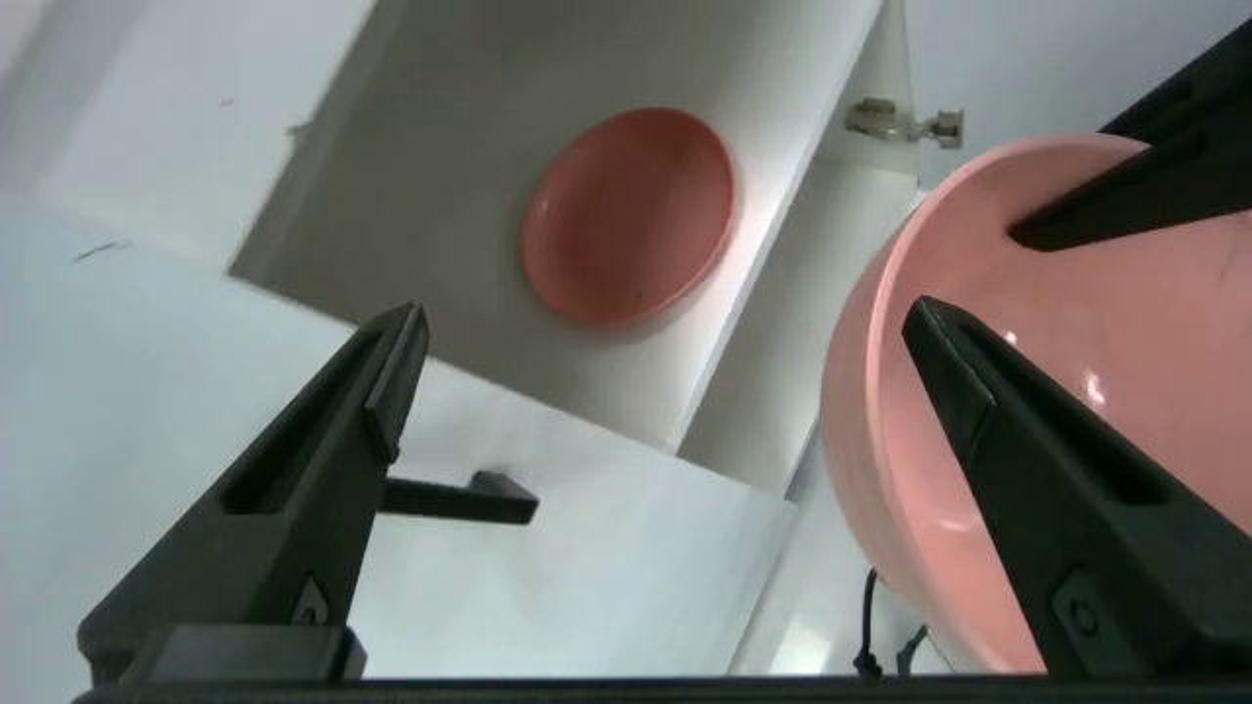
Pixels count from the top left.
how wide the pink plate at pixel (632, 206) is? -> 16cm.
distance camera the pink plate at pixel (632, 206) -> 46cm.
